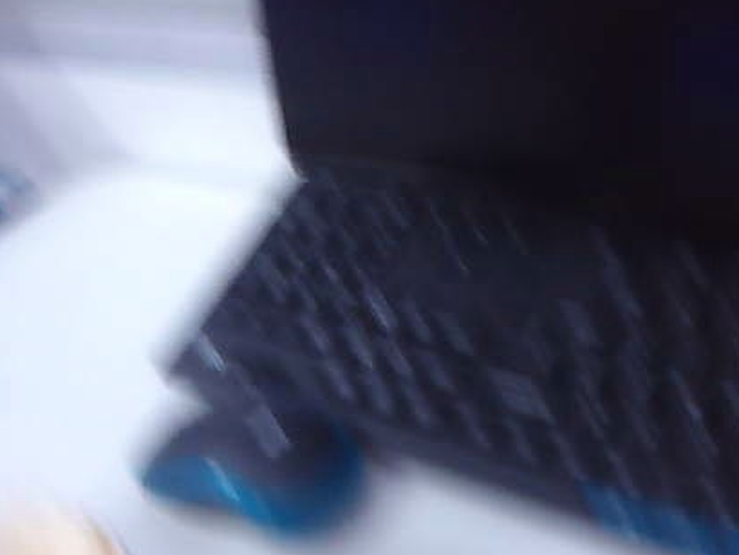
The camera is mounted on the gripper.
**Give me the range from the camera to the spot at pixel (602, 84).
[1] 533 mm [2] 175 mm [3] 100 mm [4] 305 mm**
4

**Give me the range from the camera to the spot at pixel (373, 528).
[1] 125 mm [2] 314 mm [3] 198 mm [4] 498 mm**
2

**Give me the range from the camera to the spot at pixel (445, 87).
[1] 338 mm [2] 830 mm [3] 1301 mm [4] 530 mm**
1

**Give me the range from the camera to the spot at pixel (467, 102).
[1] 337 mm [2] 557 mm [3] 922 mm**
1

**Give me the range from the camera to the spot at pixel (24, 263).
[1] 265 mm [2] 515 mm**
2

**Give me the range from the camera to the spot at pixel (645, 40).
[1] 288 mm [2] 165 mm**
1

